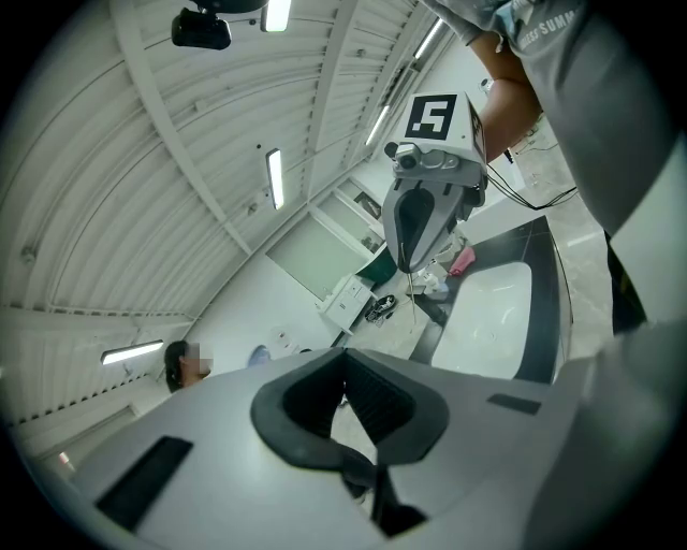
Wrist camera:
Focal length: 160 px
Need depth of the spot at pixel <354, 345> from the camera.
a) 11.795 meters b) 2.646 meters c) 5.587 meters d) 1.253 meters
b)
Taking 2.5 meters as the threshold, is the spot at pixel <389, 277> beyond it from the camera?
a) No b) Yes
b)
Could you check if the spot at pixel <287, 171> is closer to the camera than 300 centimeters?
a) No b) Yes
b)
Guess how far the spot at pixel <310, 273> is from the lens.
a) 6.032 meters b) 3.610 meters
b)
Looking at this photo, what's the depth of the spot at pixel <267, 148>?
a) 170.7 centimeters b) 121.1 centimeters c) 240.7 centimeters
a)
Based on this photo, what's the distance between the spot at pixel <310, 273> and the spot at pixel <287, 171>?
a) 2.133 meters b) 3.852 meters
a)
